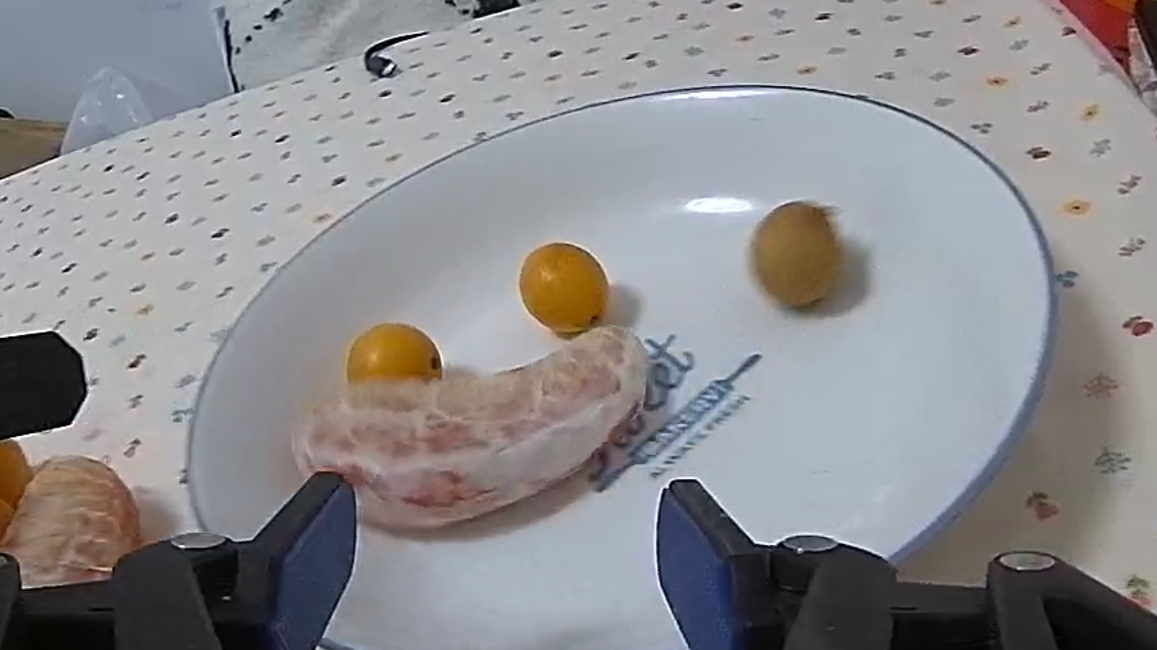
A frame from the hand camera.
Question: Toward which side of the frame must the white plate at (878, 203) be moved to get to the long peeled segment? Say left or right. Return JSON.
Answer: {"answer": "left"}

Question: Is the brownish-green fruit at (798, 250) to the left or right of the long peeled segment in the image? Return JSON.
Answer: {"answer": "right"}

Question: Is the white plate at (878, 203) located up or down from the long peeled segment, as seen in the picture? Return JSON.
Answer: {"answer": "up"}

Question: With respect to the long peeled segment, does the brownish-green fruit at (798, 250) appear down or up in the frame? Return JSON.
Answer: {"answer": "up"}

